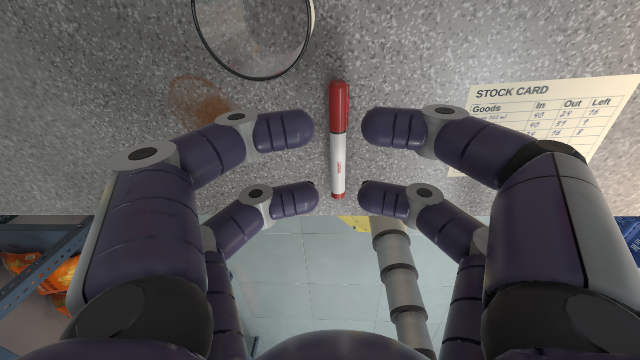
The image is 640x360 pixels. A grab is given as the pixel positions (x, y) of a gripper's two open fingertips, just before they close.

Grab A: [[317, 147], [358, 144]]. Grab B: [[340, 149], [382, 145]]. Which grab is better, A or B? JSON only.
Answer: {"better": "A", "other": "finger_hits_object"}

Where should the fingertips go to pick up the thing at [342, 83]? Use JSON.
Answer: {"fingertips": [[320, 144], [354, 143]]}

